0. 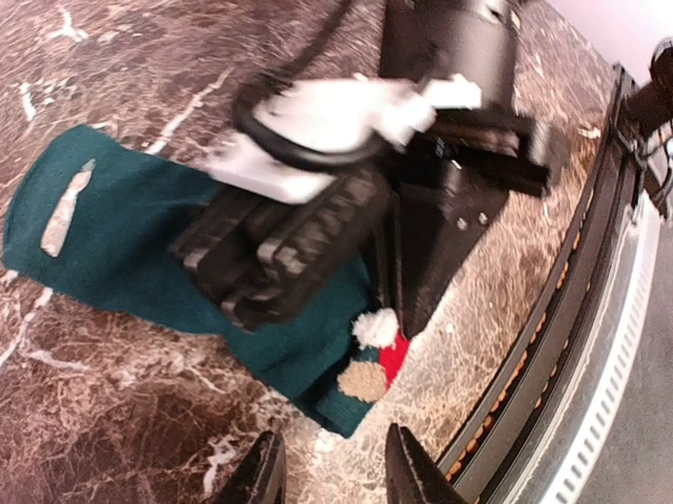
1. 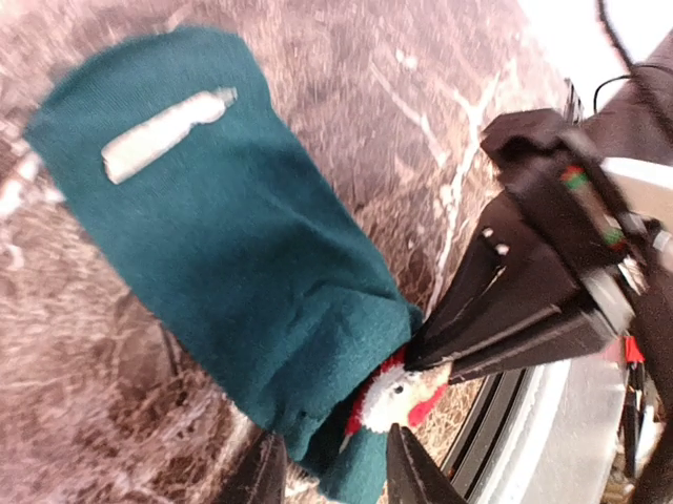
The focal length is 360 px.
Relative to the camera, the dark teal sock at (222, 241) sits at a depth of 0.115 meters.
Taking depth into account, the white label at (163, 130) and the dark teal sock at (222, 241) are 0.043 meters apart.
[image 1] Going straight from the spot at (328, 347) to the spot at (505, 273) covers 0.064 meters.
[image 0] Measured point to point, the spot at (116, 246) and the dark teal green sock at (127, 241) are 0.006 meters apart.
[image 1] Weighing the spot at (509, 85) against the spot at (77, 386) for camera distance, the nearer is the spot at (77, 386).
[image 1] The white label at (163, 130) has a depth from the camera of 0.106 meters.
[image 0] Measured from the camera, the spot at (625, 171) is 0.306 meters away.
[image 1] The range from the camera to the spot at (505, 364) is 0.116 meters.
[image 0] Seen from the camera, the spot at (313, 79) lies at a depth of 0.215 meters.
